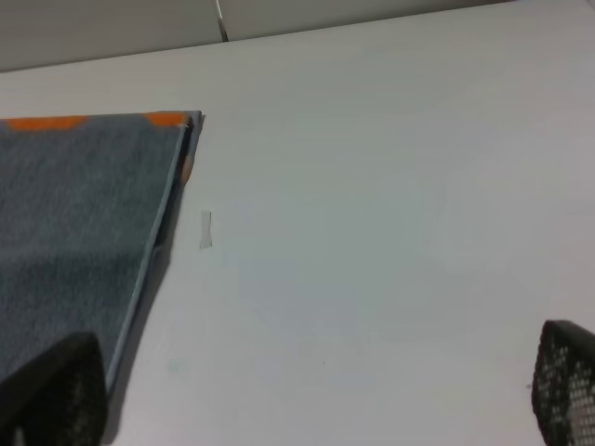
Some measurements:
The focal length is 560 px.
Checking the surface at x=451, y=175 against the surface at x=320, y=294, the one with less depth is the surface at x=320, y=294.
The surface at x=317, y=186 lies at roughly 0.509 metres from the camera.
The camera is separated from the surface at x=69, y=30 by 0.657 metres.
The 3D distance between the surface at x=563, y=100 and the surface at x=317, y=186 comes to 0.253 metres.
